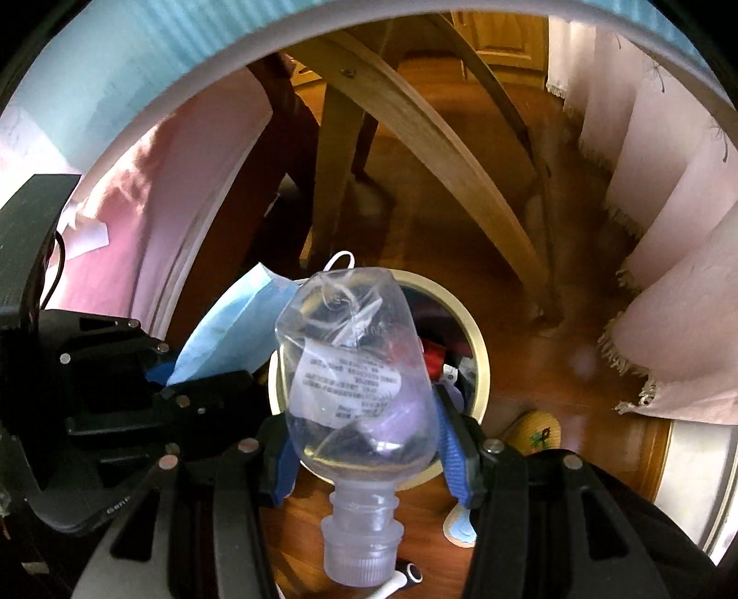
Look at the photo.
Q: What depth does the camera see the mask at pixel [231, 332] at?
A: 5.1 inches.
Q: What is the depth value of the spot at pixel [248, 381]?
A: 5.5 inches.
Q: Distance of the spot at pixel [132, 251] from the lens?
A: 10.8 inches.
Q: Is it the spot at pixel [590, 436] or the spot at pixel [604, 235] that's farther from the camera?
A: The spot at pixel [604, 235].
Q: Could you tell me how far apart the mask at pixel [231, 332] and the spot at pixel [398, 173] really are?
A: 26.8 inches.
